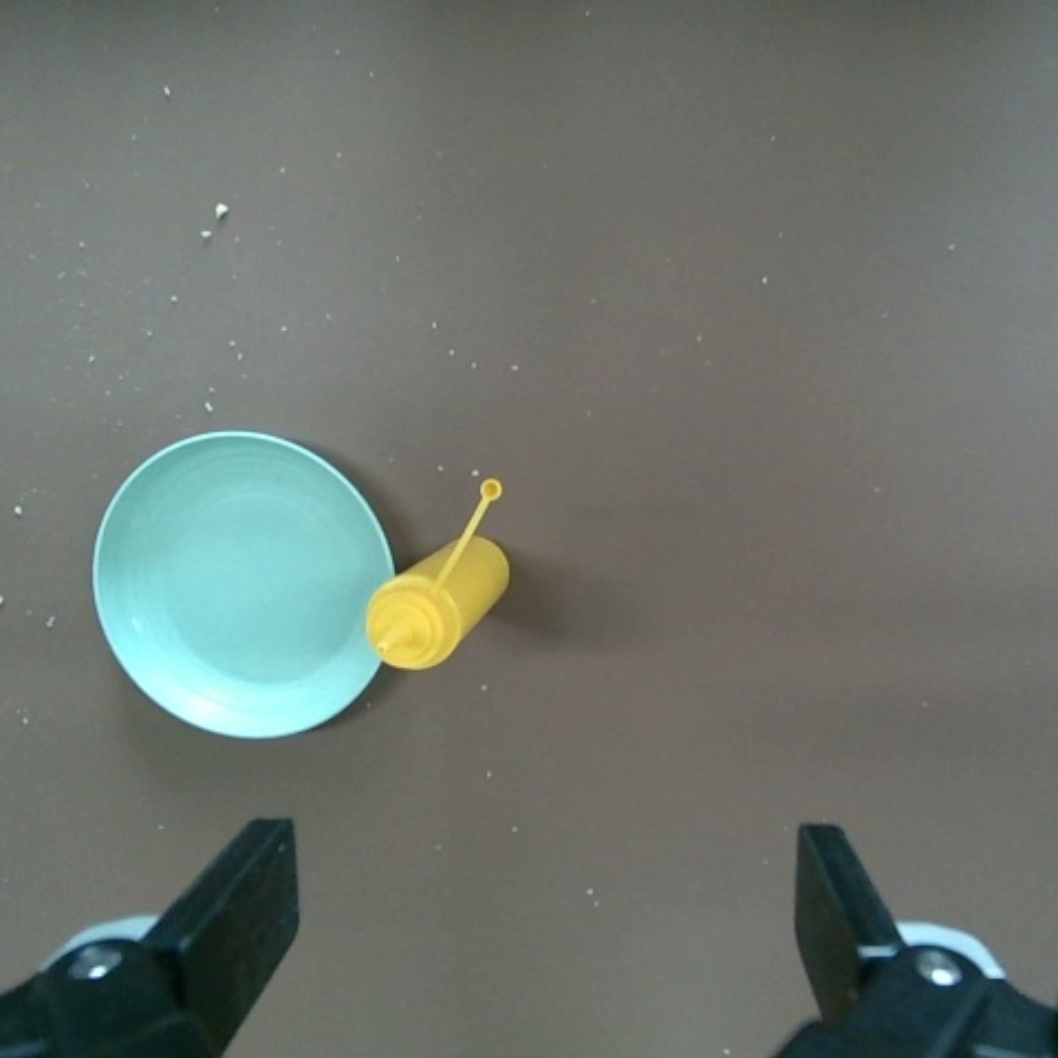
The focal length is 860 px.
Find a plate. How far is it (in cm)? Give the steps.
Pixel: (241, 560)
Edges: (215, 730), (265, 435)
Size in the image = sqrt((265 - 215)^2 + (730 - 435)^2) = 299 px
True size: about 19.7 cm
Depth = focal length * true size / size in the image = 860 * 19.7 / 299 = 56.7 cm
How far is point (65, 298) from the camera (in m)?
0.545
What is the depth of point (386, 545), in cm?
53.0
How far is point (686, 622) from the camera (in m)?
0.552
